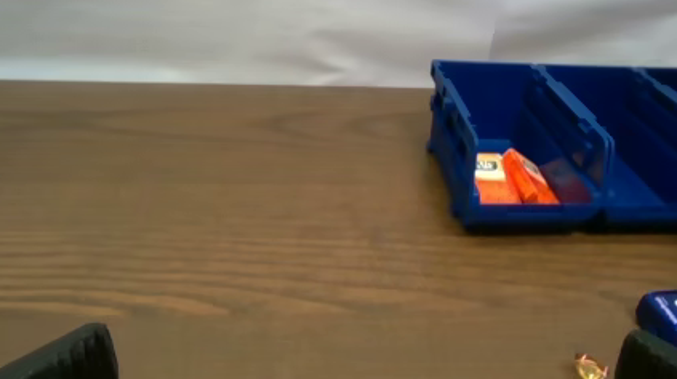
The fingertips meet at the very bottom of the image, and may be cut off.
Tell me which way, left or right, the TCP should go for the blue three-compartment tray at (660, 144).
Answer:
right
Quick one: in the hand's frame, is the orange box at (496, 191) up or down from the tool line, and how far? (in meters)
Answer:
down: 0.118 meters
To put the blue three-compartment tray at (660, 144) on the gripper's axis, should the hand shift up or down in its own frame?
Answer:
down
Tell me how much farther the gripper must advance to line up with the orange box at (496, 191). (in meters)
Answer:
0.283 meters
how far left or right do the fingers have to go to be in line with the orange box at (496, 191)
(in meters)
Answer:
right: 0.090 meters
